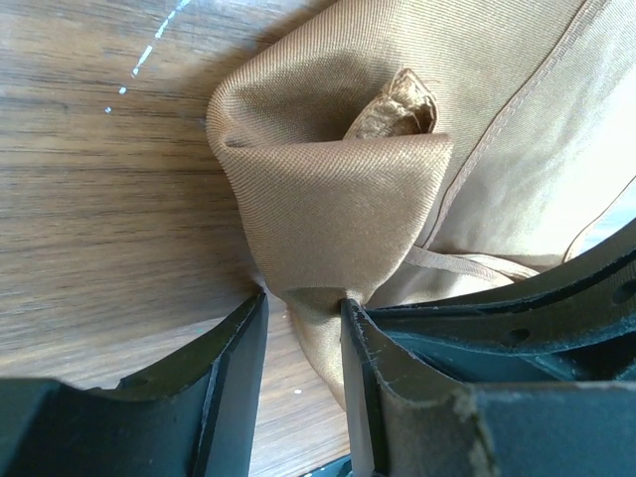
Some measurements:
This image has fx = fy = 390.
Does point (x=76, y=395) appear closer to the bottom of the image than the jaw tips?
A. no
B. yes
B.

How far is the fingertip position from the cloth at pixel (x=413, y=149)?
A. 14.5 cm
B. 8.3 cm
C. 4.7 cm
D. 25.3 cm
B.

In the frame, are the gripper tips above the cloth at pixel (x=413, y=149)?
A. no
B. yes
A.

